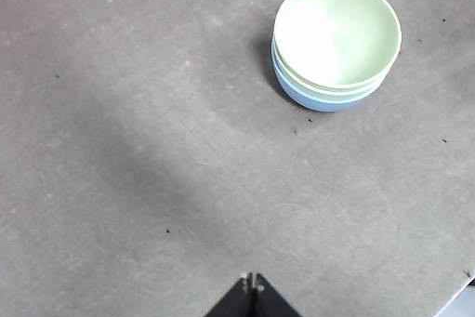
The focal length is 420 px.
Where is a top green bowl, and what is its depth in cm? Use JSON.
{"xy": [336, 30], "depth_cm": 52.6}
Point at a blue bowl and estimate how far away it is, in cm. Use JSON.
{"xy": [296, 91], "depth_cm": 49.1}
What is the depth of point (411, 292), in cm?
45.9
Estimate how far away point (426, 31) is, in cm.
58.4
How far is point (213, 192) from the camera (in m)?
0.482
